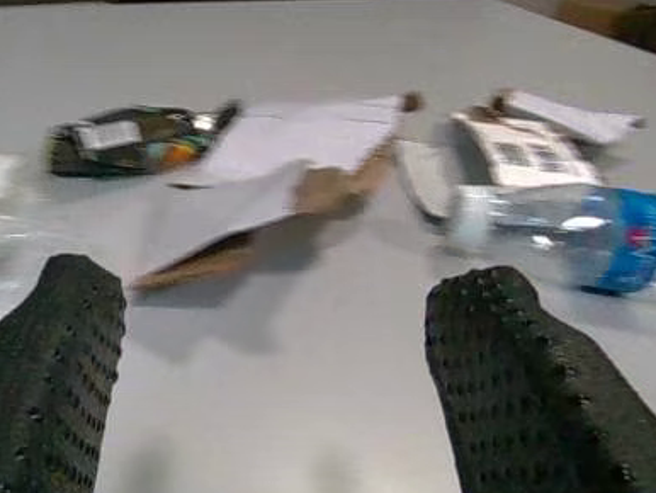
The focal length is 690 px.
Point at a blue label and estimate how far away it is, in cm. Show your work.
Position in the image: (641, 252)
Edge pixels: (624, 292), (650, 194)
Span in pixels = sqrt((650 - 624)**2 + (292 - 194)**2) = 101 px
Actual span ~ 4.7 cm
Distance = focal length * actual span / span in pixels = 690 * 4.7 / 101 = 32.1 cm
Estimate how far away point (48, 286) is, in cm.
8.9
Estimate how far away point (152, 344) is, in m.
0.265
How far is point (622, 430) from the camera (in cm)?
6.4
